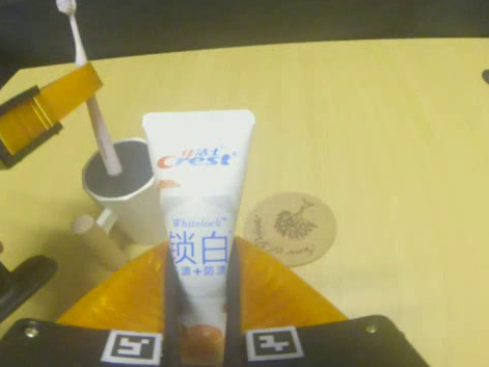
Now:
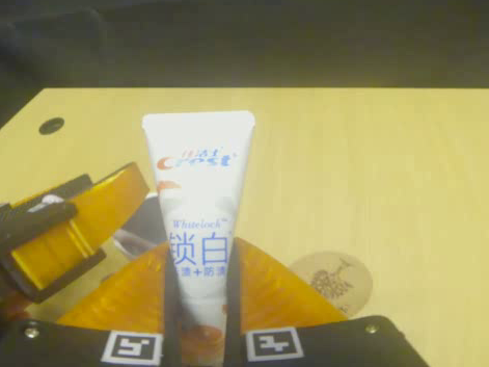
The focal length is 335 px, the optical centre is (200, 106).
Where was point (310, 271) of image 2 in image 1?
[274, 214]
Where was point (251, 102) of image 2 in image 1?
[214, 61]
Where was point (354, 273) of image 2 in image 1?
[317, 213]
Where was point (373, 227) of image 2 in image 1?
[331, 166]
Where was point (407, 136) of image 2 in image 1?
[363, 84]
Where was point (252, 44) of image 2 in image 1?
[211, 9]
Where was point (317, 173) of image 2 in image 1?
[275, 120]
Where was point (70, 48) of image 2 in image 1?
[40, 29]
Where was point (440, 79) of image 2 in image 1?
[396, 31]
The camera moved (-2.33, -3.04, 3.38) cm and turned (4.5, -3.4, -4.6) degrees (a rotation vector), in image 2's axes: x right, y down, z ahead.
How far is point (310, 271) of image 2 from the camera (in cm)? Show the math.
In image 1: (274, 214)
Lens distortion: too large to triangulate
Depth ≈ 27.0 cm
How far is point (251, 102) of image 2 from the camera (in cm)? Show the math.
In image 1: (214, 61)
Lens distortion: too large to triangulate
Depth ≈ 58.1 cm
